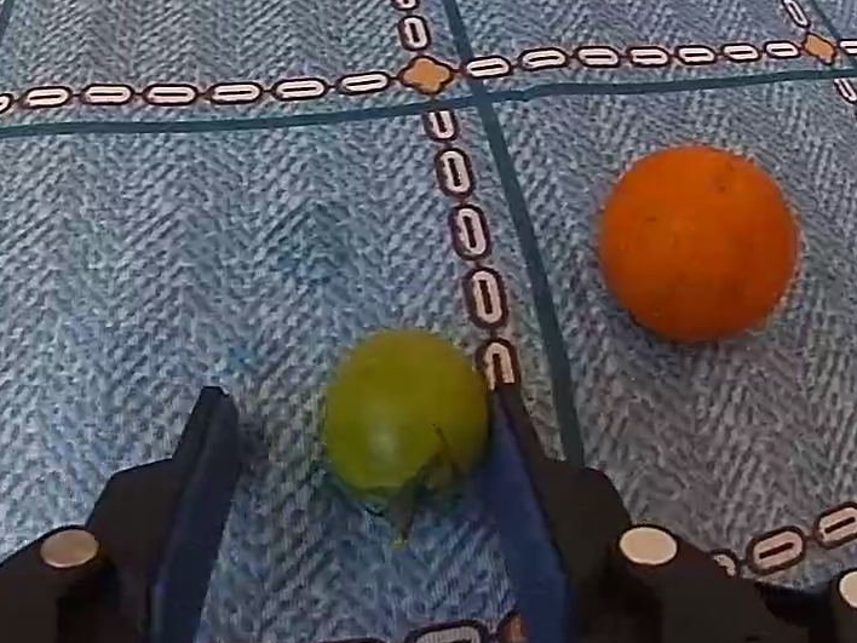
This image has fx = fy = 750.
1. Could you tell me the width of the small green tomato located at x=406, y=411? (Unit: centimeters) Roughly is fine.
About 3 cm, judging by the image.
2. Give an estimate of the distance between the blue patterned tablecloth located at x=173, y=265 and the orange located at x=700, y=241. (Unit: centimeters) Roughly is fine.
I get 10 cm.
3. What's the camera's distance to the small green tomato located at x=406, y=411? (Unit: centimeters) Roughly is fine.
The small green tomato located at x=406, y=411 sits about 11 cm away.
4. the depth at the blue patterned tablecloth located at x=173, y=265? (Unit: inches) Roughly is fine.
6 in, roughly.
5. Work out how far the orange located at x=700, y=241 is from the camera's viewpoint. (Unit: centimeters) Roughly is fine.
The orange located at x=700, y=241 sits about 12 cm away.
